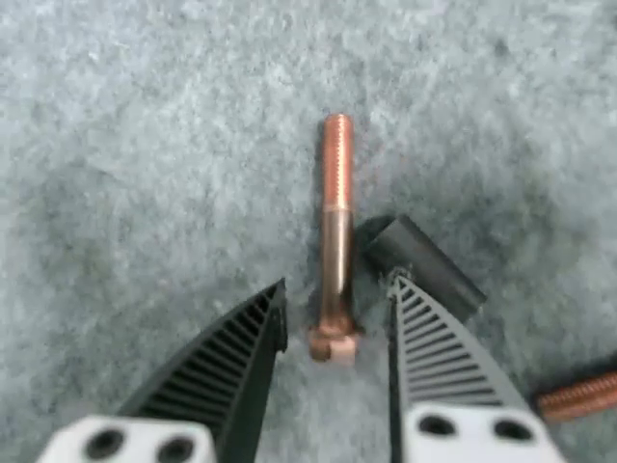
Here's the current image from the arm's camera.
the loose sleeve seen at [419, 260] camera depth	12 centimeters
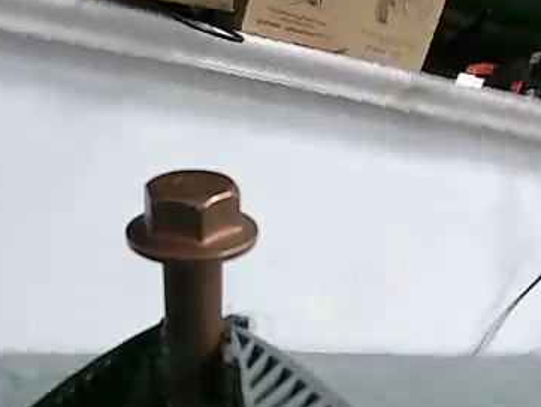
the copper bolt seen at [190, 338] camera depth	11 centimeters
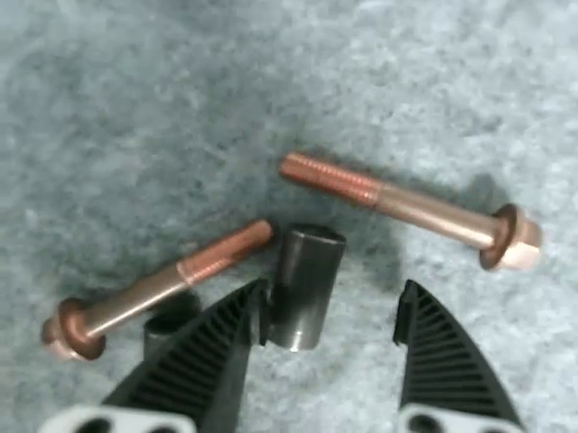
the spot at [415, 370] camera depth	9 centimeters
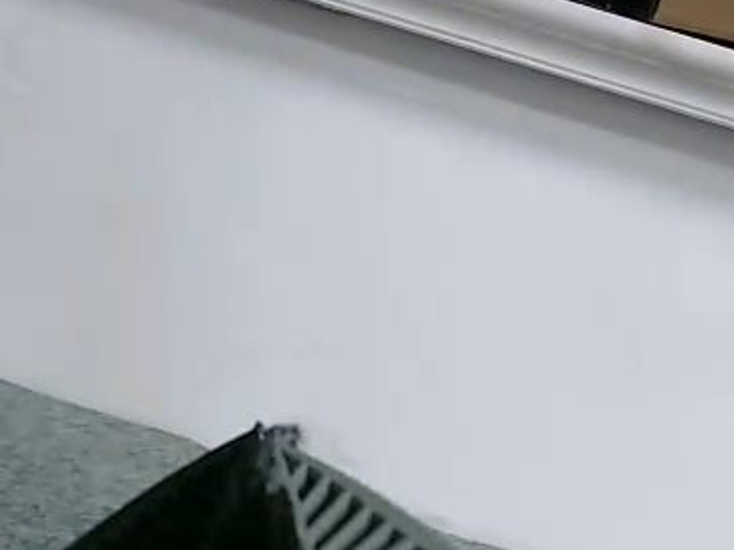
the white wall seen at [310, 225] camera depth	45 centimeters
